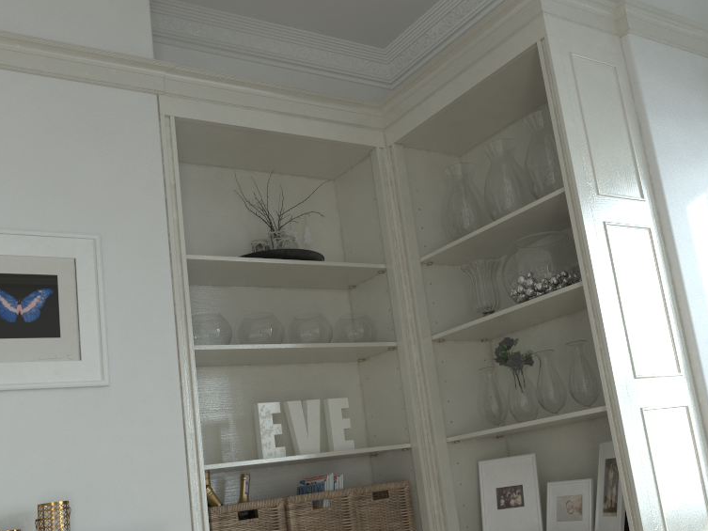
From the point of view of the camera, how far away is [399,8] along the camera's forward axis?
384 centimetres

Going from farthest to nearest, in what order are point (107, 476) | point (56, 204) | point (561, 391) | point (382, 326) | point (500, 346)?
1. point (382, 326)
2. point (500, 346)
3. point (561, 391)
4. point (56, 204)
5. point (107, 476)

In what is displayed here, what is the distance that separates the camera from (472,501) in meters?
3.22

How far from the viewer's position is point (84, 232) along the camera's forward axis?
2.76 meters

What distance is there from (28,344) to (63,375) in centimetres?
14

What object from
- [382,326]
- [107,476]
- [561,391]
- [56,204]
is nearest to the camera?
[107,476]

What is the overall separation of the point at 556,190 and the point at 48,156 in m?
1.71

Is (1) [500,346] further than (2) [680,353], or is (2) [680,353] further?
(1) [500,346]

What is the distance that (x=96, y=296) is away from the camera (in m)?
2.70

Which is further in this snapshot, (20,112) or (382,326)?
(382,326)

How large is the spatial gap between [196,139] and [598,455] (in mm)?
1929

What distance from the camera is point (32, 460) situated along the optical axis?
2.47m

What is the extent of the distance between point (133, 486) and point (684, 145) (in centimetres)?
223

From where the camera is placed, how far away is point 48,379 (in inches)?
100

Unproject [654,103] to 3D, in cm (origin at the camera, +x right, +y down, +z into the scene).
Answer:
(108, -58, 296)

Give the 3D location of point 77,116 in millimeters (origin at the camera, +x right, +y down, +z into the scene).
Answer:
(-920, -497, 2864)

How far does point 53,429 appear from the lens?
2.53 m

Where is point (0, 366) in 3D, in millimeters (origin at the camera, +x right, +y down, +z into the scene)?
(-1030, 295, 2488)

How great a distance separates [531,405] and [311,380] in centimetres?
93

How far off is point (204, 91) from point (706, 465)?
86.1 inches

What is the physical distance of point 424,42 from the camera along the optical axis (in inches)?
157

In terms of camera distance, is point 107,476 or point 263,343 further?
point 263,343

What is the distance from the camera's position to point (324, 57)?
158 inches
